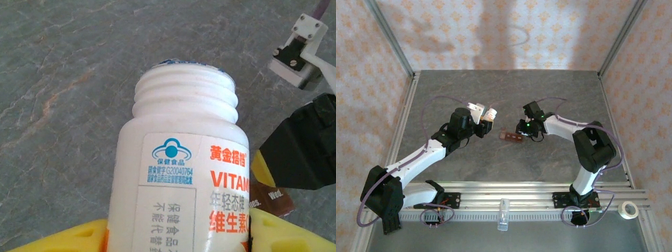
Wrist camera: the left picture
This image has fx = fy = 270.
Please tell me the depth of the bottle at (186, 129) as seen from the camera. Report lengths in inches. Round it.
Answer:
The depth is 3 inches.
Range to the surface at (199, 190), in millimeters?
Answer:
65 millimeters from the camera.
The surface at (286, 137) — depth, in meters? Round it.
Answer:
0.21 meters, roughly.
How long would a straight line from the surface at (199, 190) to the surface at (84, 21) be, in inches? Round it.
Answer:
~15 inches
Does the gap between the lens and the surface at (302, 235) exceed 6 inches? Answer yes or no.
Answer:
no
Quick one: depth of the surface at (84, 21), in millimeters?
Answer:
391 millimeters or so.
